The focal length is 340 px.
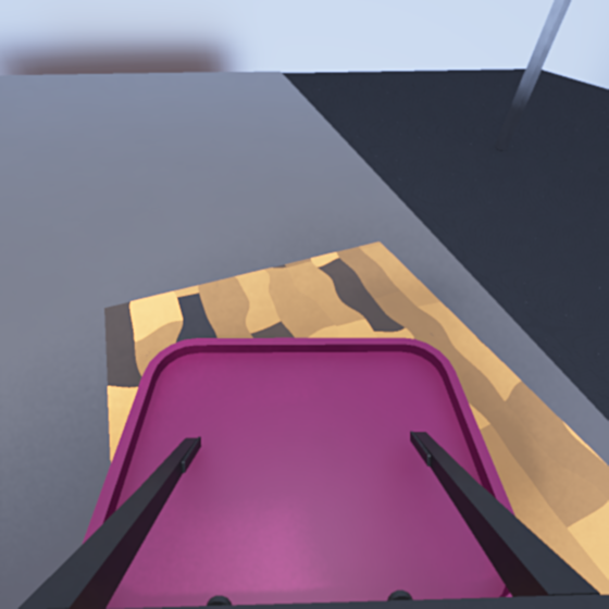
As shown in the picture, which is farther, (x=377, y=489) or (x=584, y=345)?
(x=584, y=345)

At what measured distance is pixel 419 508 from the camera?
5.58 inches

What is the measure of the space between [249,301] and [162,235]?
0.365 ft

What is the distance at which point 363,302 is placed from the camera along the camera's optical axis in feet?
0.764

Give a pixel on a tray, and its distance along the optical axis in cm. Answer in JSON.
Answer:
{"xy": [301, 474], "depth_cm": 15.0}

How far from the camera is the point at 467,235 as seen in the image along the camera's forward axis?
1.593m

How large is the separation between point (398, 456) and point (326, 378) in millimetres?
51

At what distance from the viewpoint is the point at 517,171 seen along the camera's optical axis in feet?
7.029

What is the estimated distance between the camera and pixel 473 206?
179.9 centimetres

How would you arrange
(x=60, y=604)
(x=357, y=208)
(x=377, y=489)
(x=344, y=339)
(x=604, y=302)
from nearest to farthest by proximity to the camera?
(x=60, y=604) → (x=377, y=489) → (x=344, y=339) → (x=357, y=208) → (x=604, y=302)

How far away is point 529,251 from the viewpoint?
1515 mm

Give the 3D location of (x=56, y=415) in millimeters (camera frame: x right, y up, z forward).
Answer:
(-123, -55, 169)

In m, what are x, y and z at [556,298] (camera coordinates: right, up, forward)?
(0.958, 0.023, 1.299)

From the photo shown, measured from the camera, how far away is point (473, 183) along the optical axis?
6.552ft

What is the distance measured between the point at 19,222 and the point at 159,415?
0.244 meters

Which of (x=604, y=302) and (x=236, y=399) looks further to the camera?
(x=604, y=302)

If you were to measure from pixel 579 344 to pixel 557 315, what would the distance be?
0.130 metres

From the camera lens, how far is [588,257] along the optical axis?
59.10 inches
